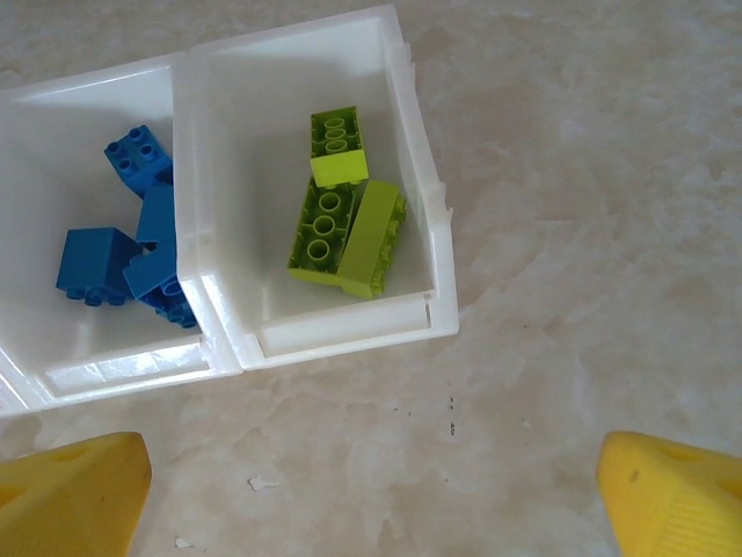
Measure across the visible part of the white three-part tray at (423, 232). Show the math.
True size ≈ 18.3 cm
Edges: (178, 54), (237, 372)
Apparent size = √((237 - 178)² + (372 - 54)²) = 323 px
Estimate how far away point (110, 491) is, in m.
0.081
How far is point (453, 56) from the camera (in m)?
0.336
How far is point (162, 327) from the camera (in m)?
0.291
